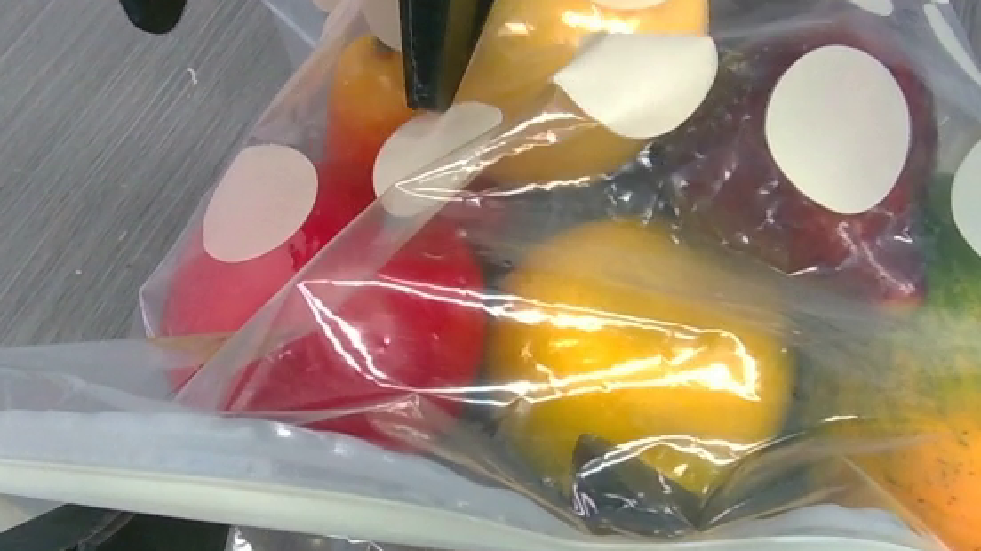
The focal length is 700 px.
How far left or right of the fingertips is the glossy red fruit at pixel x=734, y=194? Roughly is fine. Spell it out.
right by sixty-two millimetres

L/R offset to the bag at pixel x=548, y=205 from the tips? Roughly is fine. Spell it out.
right by twenty-seven millimetres

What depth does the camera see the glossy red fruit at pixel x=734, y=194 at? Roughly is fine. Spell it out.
one hundred twenty-eight millimetres

